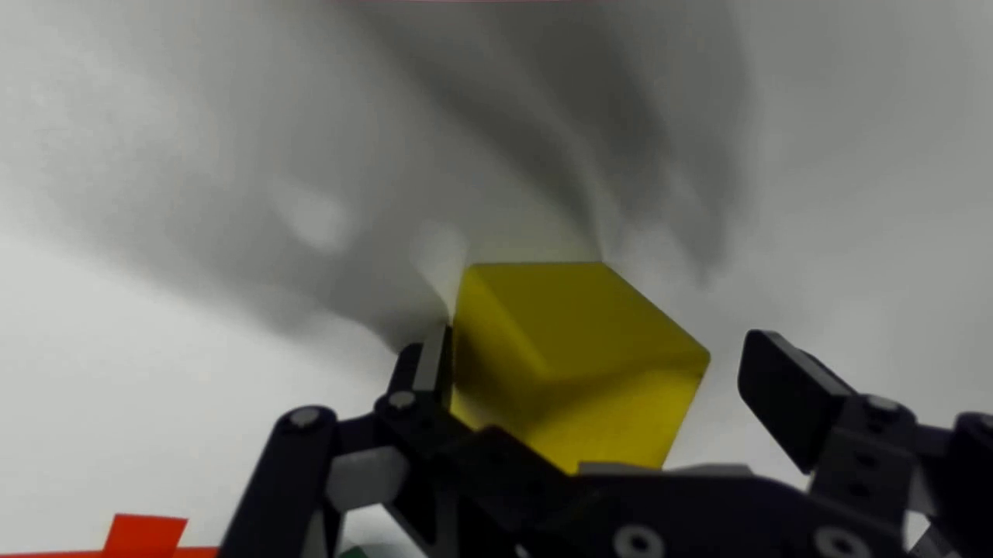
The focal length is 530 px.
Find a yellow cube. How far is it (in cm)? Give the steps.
Location: (575, 332)
Opposite edges: (456, 299), (689, 407)
Span in pixels = sqrt((689 - 456)^2 + (407 - 299)^2) = 257 px
Real span: about 6.8 cm
Distance = focal length * real span / span in pixels = 530 * 6.8 / 257 = 14.0 cm
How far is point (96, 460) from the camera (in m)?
0.13
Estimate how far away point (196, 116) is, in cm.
10.6
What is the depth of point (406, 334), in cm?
15.2
